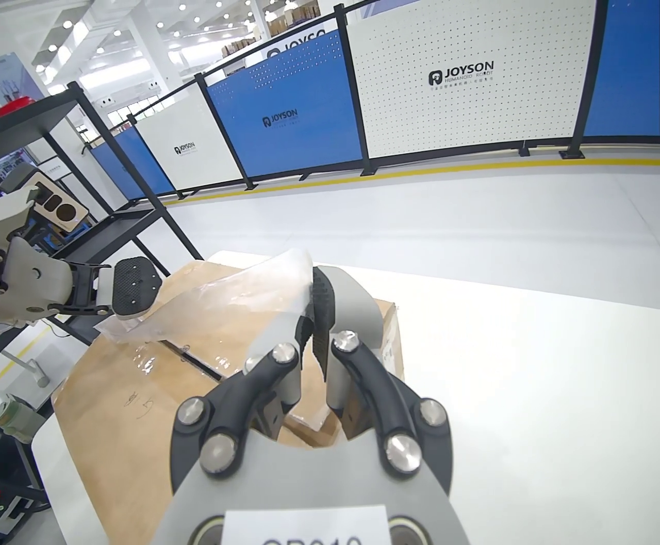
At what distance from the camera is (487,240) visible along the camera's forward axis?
129.7 cm

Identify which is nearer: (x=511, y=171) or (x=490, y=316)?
(x=490, y=316)

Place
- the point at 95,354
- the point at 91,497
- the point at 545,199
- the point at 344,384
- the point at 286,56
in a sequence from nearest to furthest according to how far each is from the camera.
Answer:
the point at 344,384 < the point at 91,497 < the point at 95,354 < the point at 545,199 < the point at 286,56

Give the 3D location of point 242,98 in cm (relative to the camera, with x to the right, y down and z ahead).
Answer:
(-76.6, -161.5, 229.7)

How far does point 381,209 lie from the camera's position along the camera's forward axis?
6.084 feet

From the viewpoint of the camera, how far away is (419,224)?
62.46 inches

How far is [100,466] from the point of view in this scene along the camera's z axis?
7.23 inches

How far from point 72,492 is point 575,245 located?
5.838 feet

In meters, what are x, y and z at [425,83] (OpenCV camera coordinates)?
(0.738, -1.349, 1.728)

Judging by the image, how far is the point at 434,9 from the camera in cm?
141.3

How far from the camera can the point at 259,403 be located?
7.2 centimetres

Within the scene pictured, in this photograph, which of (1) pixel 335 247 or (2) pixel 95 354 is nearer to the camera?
(2) pixel 95 354

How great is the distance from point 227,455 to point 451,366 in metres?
0.323

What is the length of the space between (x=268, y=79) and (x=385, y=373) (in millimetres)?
2682

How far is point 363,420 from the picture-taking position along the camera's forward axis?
0.073m

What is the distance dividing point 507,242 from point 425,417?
1.502 metres

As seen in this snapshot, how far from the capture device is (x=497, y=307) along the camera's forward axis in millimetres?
344
